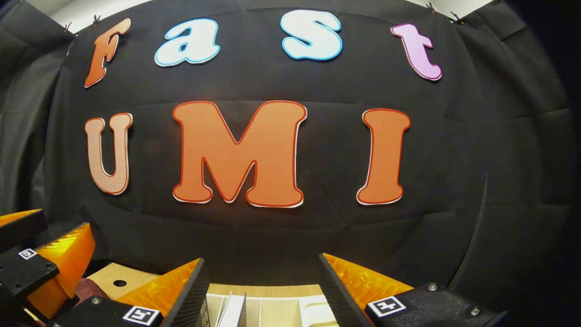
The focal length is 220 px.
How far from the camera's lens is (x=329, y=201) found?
0.569 meters

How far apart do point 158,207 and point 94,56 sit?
0.750 m

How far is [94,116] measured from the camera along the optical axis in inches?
19.98

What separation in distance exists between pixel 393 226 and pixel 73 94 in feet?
4.330

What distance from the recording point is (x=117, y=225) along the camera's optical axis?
0.564 meters

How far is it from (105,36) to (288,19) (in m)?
0.748

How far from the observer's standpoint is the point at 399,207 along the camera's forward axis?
60.1 centimetres

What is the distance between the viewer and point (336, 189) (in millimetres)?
565

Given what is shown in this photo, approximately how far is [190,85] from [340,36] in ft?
1.567

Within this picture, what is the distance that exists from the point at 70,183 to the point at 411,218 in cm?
129.1

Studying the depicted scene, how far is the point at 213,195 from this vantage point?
21.54 inches

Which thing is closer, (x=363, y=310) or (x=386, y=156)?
(x=363, y=310)

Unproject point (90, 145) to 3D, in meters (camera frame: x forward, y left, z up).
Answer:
(0.518, 0.686, 0.077)

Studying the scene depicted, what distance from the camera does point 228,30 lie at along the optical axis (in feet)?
1.720

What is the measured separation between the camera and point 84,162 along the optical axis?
1.729 ft

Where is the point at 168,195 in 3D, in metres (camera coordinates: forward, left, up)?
(0.545, 0.344, -0.104)

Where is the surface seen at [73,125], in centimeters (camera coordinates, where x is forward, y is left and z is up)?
(50.6, 82.1, 17.6)

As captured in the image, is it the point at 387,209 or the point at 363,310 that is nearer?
the point at 363,310

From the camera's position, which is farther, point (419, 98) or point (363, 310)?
point (419, 98)

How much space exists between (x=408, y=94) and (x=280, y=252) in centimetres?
66.5

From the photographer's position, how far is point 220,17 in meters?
0.522
